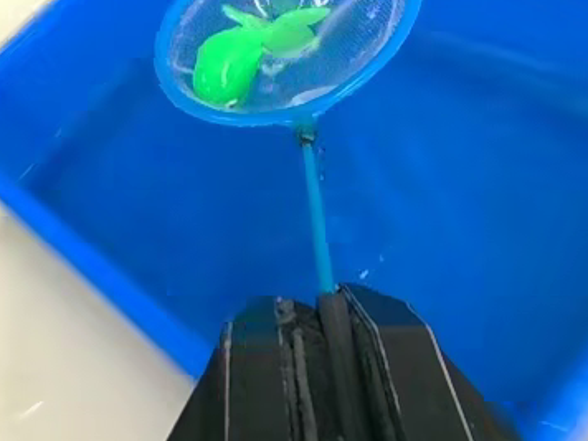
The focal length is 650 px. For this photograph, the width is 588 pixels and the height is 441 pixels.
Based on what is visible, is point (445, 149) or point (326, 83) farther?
point (445, 149)

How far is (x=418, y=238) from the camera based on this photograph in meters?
0.242

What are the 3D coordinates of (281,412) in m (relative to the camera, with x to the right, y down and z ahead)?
(-0.001, 0.019, 0.062)

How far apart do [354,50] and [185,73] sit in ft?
0.162

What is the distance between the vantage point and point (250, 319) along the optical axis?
7.6 centimetres

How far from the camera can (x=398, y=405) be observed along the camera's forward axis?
6.1 cm

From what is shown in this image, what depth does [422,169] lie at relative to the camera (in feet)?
0.841

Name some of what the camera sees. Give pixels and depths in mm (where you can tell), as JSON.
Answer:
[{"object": "small round net", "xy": [288, 22]}, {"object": "green toy fish", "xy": [237, 60], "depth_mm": 190}]

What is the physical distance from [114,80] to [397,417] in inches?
12.51

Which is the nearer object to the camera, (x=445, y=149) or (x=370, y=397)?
(x=370, y=397)

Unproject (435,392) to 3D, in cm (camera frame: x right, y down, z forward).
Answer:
(1.4, 1.7, 6.4)

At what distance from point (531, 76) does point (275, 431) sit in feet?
0.788

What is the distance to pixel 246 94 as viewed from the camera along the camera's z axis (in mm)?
188

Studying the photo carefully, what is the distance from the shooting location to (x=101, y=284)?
0.213m

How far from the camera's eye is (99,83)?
1.123 feet

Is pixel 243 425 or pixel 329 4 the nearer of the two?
pixel 243 425

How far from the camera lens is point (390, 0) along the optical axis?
7.19 inches
